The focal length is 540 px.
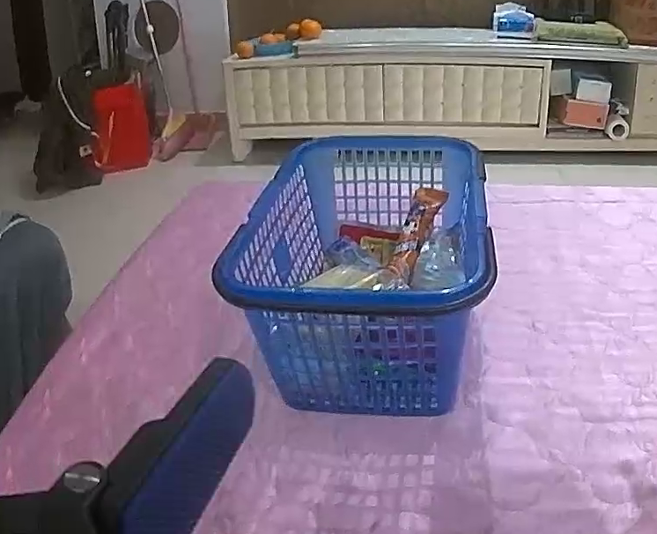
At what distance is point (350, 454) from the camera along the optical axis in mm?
344

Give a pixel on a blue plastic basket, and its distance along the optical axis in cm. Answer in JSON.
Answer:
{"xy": [354, 297], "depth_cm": 28.9}

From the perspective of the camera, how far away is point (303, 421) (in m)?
0.373

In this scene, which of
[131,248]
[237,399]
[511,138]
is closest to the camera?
[237,399]

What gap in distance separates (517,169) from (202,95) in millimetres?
1269

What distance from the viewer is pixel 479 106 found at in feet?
5.268

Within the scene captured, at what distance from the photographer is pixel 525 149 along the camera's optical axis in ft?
5.412

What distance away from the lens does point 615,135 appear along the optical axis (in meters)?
1.562

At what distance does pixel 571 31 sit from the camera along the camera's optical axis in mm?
1446

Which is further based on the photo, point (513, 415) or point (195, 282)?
point (195, 282)

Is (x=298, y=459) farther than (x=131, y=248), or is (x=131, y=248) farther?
(x=131, y=248)

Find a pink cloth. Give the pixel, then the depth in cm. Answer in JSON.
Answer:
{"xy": [647, 317], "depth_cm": 40.7}

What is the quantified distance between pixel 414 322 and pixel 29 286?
1.993 ft

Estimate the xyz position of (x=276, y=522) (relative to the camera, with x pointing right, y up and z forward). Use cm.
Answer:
(-4.0, -15.5, 30.6)

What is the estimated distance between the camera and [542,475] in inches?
11.98

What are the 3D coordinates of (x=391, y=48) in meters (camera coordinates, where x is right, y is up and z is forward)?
(0.173, 0.667, 1.557)

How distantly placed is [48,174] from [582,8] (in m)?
1.983

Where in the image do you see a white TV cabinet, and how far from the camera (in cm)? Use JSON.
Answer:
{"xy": [462, 92], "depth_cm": 159.1}

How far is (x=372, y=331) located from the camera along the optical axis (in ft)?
1.023

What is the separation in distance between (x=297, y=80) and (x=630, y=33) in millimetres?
1103
